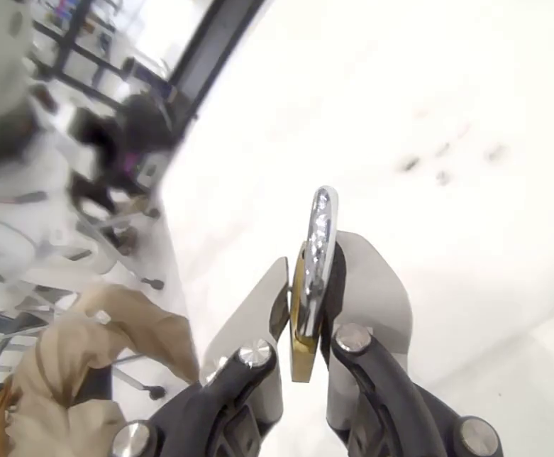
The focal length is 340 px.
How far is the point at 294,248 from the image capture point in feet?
0.82

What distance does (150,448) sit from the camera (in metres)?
0.07

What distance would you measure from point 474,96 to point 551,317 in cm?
12.5

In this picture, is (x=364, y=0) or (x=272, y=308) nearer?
(x=272, y=308)

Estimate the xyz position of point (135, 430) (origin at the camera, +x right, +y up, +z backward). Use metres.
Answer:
(-0.030, -0.043, -0.071)

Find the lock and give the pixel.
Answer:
(301,338)

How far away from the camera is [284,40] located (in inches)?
14.27

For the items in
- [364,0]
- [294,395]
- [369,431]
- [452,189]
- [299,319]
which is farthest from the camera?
[364,0]

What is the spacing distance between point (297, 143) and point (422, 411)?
24.8 centimetres

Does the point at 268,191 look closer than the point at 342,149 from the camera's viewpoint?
No

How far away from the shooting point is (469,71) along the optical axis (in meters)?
0.19

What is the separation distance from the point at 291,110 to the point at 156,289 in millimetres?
1415

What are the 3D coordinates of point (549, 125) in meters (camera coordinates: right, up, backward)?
(0.127, 0.049, -0.149)

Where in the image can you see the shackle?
[322,221]

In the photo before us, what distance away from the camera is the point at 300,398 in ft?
0.66

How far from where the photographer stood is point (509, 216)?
0.490ft

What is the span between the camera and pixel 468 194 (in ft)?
0.55

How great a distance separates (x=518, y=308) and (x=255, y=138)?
0.27 meters

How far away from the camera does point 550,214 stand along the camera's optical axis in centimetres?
13.7
